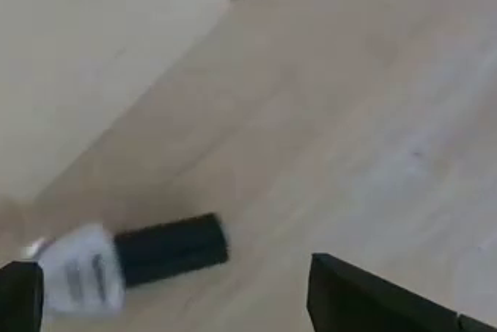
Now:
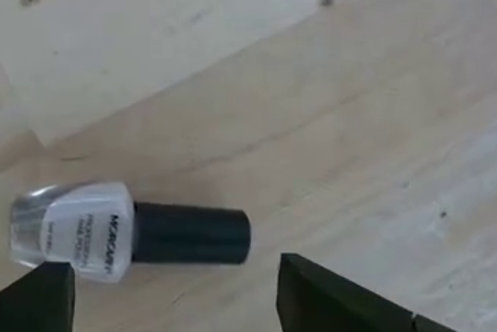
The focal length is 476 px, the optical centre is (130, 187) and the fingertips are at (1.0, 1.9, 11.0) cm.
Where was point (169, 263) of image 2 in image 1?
[161, 280]
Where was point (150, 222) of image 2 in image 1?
[131, 250]
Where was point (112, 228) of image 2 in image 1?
[97, 266]
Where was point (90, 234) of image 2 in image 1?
[79, 277]
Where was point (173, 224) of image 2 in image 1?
[153, 244]
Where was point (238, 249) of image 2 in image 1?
[219, 248]
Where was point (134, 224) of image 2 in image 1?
[117, 256]
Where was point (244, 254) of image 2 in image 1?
[225, 252]
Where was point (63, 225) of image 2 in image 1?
[54, 276]
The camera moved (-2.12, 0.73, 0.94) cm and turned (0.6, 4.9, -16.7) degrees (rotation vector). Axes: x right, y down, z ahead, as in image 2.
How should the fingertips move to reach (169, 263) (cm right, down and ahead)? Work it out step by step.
Same point in image 1: (161, 280)
Lens distortion: small
Without the rotation = (161, 280) rotated by (-0.6, -4.9, 16.7) degrees = (92, 284)
Disparity in x = 92 - 169 = -77 px
Pixels from centre = 92 - 130 = -38 px
Depth = (focal length * move right - pixels from centre * move ahead) / disparity = (476 * (-2.12) - (-38) * 0.94) / (-77) = (-1009.12 - (-35.72)) / (-77) = -973.4 / (-77) = 12.6 cm
Right of the camera = (x - centre x) * depth / focal length = (169 - 130) * 12.6 / 476 = 1.0 cm
Down from the camera = (y - centre y) * depth / focal length = (263 - 187) * 12.6 / 476 = 2.0 cm
From the fingertips = (right, down, depth) - fingertips = (1.0, 2.0, 12.6) - (1.0, 1.9, 11.0) = (0.0, 0.1, 1.6) cm
Would the fingertips close on that exact spot? no
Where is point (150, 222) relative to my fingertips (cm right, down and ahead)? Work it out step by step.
Same point in image 1: (131, 250)
Lens distortion: small
Without the rotation = (131, 250) rotated by (-0.6, -4.9, 16.7) degrees = (72, 247)
Disparity in x = 72 - 150 = -78 px
Pixels from centre = 72 - 130 = -58 px
Depth = (focal length * move right - pixels from centre * move ahead) / disparity = (476 * (-2.12) - (-58) * 0.94) / (-78) = (-1009.12 - (-54.52)) / (-78) = -954.6 / (-78) = 12.2 cm
Right of the camera = (x - centre x) * depth / focal length = (150 - 130) * 12.2 / 476 = 0.5 cm
Down from the camera = (y - centre y) * depth / focal length = (222 - 187) * 12.2 / 476 = 0.9 cm
From the fingertips = (right, down, depth) - fingertips = (0.5, 0.9, 12.2) - (1.0, 1.9, 11.0) = (-0.5, -1.0, 1.2) cm
Would the fingertips close on that exact spot? no
